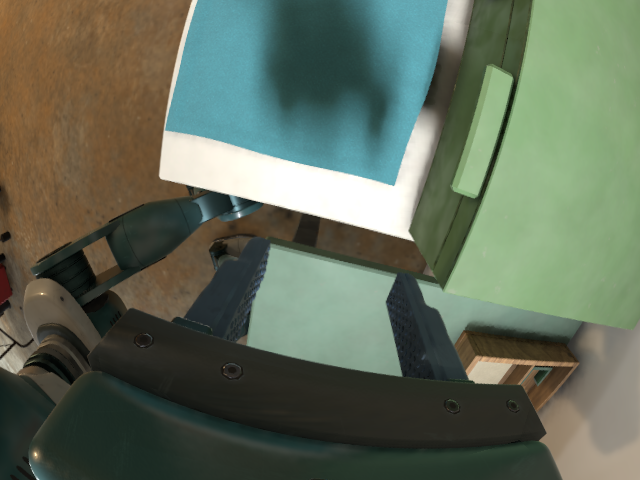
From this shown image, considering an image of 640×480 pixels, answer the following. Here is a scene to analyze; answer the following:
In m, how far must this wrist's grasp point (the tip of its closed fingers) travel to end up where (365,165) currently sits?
0.163

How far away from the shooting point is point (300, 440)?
0.145 ft

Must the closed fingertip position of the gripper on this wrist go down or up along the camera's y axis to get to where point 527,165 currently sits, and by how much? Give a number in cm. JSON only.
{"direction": "up", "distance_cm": 6.6}

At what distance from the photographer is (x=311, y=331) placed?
0.358 m

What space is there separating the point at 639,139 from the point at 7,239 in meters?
2.575

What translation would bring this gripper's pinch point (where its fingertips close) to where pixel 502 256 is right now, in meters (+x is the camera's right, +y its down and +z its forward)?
(0.126, -0.005, 0.033)

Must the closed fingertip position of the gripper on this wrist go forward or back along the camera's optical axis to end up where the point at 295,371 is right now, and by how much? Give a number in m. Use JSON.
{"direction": "back", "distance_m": 0.093}

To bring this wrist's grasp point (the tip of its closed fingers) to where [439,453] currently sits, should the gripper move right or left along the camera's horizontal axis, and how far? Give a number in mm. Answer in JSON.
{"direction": "right", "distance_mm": 18}

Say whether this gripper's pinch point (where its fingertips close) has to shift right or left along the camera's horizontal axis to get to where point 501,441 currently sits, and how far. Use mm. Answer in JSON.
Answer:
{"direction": "right", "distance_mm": 36}

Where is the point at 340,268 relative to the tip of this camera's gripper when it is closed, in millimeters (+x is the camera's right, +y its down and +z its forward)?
(17, 14, 169)

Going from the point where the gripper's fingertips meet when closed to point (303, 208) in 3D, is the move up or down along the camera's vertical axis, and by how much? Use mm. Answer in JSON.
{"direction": "up", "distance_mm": 50}

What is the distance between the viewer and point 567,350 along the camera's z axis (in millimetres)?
338

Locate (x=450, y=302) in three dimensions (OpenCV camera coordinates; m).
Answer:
(0.159, 0.076, 0.332)

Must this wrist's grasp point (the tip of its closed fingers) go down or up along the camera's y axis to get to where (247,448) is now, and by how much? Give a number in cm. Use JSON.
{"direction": "down", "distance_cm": 1.7}

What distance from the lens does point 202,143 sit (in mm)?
285

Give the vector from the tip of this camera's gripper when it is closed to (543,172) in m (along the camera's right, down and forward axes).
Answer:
(0.148, -0.063, 0.007)

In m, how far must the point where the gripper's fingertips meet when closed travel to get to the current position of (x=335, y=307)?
0.200

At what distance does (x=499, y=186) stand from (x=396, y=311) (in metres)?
0.110

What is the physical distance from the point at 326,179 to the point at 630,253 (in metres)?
0.330

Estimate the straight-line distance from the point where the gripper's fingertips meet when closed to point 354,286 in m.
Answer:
0.184
